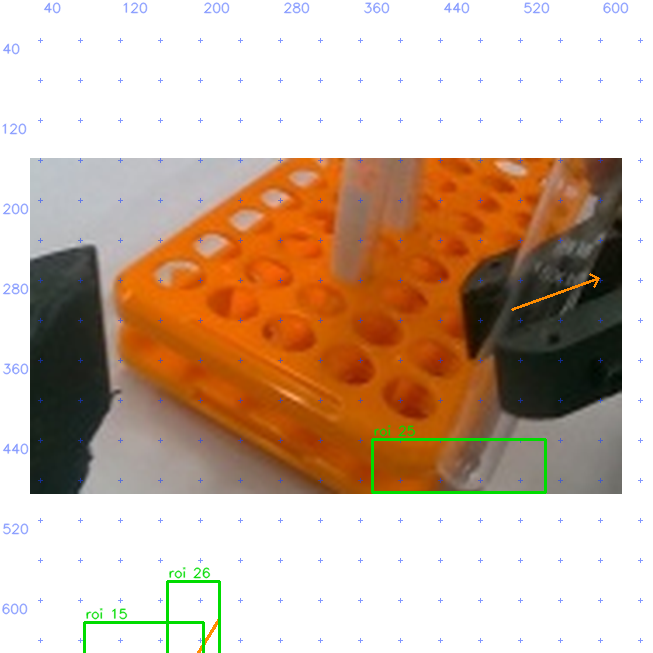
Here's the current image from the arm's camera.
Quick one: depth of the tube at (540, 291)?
about 0.154m
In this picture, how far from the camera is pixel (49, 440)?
about 0.082m
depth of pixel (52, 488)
about 0.084m
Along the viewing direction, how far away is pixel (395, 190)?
about 0.291m
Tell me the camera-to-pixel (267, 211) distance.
about 0.300m
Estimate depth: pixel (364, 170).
about 0.239m
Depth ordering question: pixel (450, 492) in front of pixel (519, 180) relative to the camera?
yes
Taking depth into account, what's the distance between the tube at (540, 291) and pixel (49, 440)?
about 0.105m
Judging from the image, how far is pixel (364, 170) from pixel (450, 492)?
about 0.120m
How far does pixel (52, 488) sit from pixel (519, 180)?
about 0.315m
